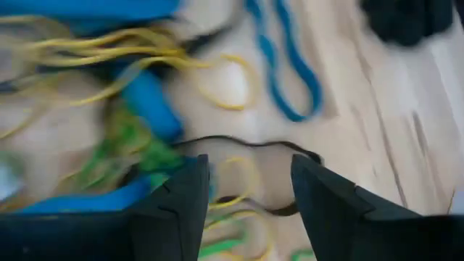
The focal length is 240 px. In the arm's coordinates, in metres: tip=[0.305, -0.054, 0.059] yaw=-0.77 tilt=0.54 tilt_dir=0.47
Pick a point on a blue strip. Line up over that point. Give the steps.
Blue strip: at (305, 72)
Where the gripper would land: (227, 168)
Gap right in the picture: about 0.069 m
Gap up in the picture: about 0.082 m
Picture right, in the arm's axes = (cos(yaw), sin(yaw)) = (cos(-0.77), sin(-0.77)) = (0.718, -0.696)
Picture up, in the arm's axes = (-sin(yaw), cos(yaw)) = (0.696, 0.718)
Move = gap right * picture right + gap up * picture up = 0.069 * (0.718, -0.696) + 0.082 * (0.696, 0.718) = (0.107, 0.011) m
Target = tip + move = (0.305, -0.054) + (0.107, 0.011) = (0.412, -0.043) m
Length of the move = sqrt(0.107^2 + 0.011^2) = 0.108 m
Lined up before the move (within 0.02 m)? 0.108 >= 0.02, so no
